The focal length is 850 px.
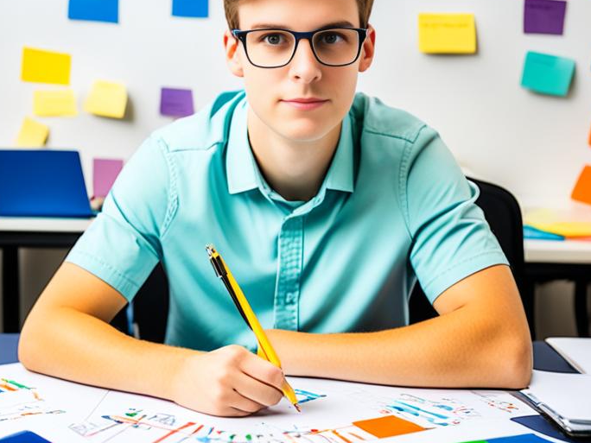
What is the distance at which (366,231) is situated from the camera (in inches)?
48.6

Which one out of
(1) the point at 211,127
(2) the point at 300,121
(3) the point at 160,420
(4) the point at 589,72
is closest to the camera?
(3) the point at 160,420

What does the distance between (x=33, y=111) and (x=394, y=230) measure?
159cm

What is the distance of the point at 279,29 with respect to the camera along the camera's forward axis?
109 centimetres

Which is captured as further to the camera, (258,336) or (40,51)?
(40,51)

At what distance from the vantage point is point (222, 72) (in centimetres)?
247

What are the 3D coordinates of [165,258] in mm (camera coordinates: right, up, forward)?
(-193, -55, 1260)

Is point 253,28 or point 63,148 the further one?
point 63,148

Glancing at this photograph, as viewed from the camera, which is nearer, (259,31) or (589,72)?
(259,31)

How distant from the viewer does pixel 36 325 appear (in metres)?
1.05

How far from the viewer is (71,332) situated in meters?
1.03

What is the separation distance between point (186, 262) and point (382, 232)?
0.29 m

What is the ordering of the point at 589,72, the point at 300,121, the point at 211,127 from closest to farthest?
the point at 300,121 → the point at 211,127 → the point at 589,72

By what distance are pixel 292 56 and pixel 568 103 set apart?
5.17ft

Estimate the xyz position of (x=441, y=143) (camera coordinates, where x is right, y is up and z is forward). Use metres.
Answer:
(0.22, 0.12, 1.29)

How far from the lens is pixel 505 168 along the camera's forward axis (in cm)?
249

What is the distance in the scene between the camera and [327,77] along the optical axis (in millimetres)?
1081

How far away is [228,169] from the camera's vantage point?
124 centimetres

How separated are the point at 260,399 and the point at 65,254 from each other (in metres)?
1.93

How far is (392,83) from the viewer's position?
247cm

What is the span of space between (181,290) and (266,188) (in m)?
0.21

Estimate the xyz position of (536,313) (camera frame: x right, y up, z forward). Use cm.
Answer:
(76, -29, 278)

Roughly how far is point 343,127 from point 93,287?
0.43 m
